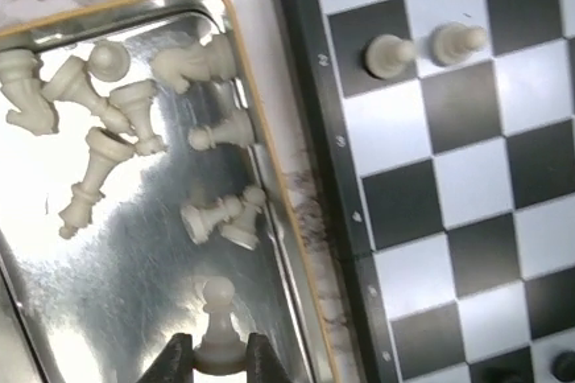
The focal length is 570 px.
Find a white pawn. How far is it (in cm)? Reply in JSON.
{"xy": [218, 355], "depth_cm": 14.4}
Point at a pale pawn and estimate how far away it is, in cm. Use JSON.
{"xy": [12, 65], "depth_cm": 20.4}
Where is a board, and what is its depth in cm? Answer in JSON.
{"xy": [559, 177], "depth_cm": 24.5}
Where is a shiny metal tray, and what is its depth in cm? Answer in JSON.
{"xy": [74, 305], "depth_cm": 24.6}
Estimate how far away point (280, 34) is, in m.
0.231
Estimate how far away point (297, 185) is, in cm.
24.8
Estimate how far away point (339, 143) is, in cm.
22.9
